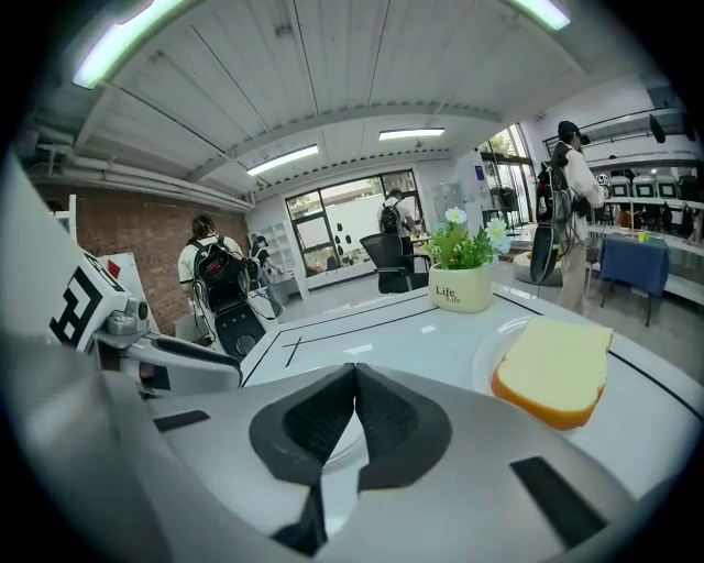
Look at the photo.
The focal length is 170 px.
### Depth of point <437, 216> from the viewer?
11.6 feet

### Check: point <312, 157> nearer than 20 feet to camera? Reply YES or NO.
YES

### Between point <437, 216> and point <385, 331>, how far is it?
13.4 feet

### what depth is point <366, 222> at
13.7 feet

### How far away does point <452, 273> sit from the point where this was shot?
0.9 feet

### How far is point <255, 189> from where the picture was taken?
11.0 feet

### the depth at point <420, 180>?
11.8 feet

### how far between point <312, 157> and point <255, 189>
5.4 feet

